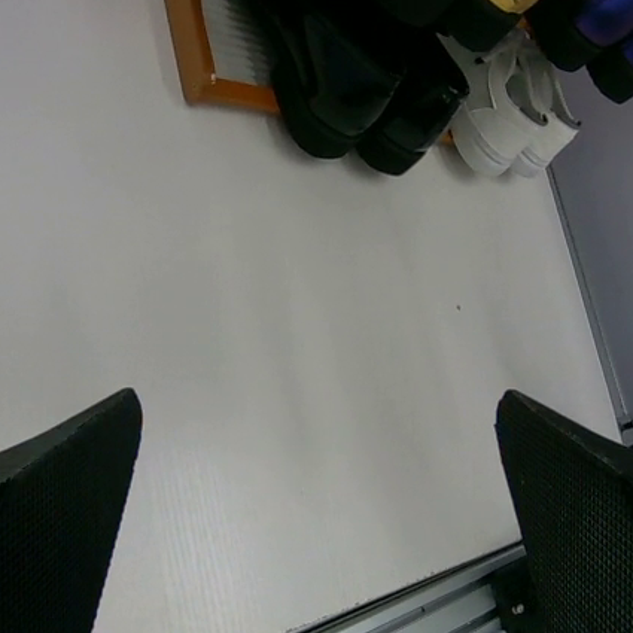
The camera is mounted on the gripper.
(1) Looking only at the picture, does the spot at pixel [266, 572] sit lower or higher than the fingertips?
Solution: Lower.
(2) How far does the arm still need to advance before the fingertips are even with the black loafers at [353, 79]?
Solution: 0.370 m.
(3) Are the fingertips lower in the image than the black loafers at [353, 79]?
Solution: Yes.
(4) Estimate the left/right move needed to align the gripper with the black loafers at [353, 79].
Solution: Right: 0.025 m.
